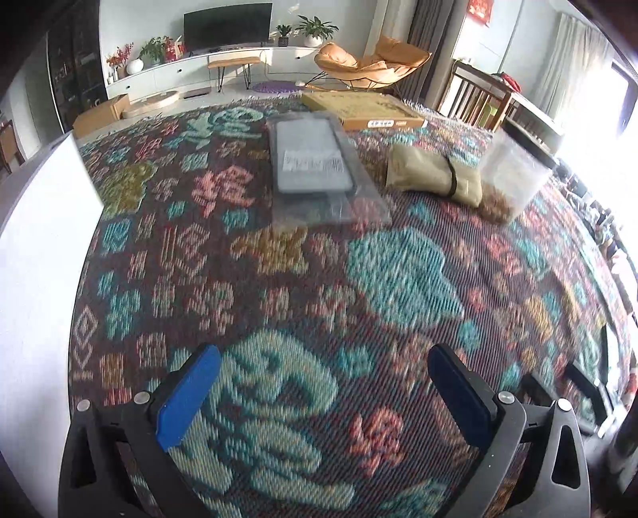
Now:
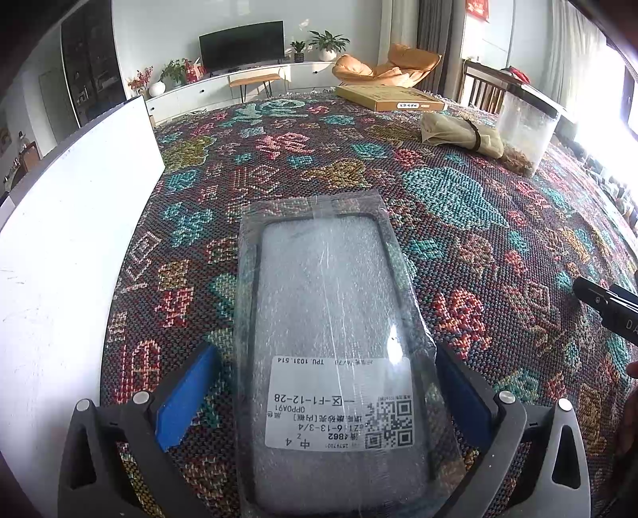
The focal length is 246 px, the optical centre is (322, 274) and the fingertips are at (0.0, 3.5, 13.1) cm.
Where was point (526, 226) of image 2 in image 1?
[485, 309]
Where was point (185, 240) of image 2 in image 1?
[117, 331]
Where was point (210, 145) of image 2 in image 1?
[149, 179]
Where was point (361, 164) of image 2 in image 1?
[302, 229]
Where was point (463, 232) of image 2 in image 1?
[404, 335]
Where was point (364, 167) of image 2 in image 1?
[306, 233]
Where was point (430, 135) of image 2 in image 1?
[396, 178]
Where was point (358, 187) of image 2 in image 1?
[292, 269]
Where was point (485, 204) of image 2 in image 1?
[442, 285]
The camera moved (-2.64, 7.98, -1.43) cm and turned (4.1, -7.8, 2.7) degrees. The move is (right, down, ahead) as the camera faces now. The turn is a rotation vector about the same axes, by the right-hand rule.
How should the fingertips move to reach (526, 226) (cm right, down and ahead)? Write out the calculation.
In image 1: (485, 309)
Lens distortion: too large to triangulate
Depth by eye ~ 17.0 cm
Right of the camera ~ 19.2 cm
Down from the camera ~ -4.5 cm
Offset = (right, down, depth) - fingertips = (19.2, -4.5, 17.0) - (0.0, 3.5, 13.1) = (19.2, -8.0, 3.9) cm
Is that point where the fingertips would close? no
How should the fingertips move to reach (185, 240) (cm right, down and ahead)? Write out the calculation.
In image 1: (117, 331)
Lens distortion: too large to triangulate
Depth by eye ~ 15.4 cm
Right of the camera ~ -9.7 cm
Down from the camera ~ -2.4 cm
Offset = (right, down, depth) - fingertips = (-9.7, -2.4, 15.4) - (0.0, 3.5, 13.1) = (-9.7, -5.9, 2.3) cm
Is that point where the fingertips would close? no
